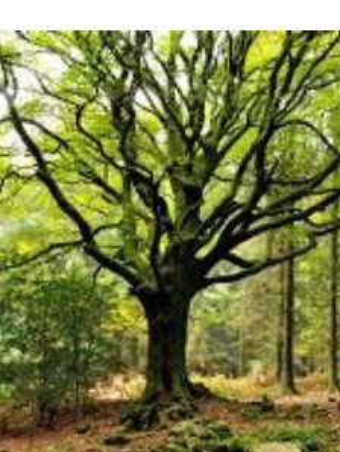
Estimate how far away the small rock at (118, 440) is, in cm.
655.9
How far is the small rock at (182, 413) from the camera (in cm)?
748.0
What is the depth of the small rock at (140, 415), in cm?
732.0
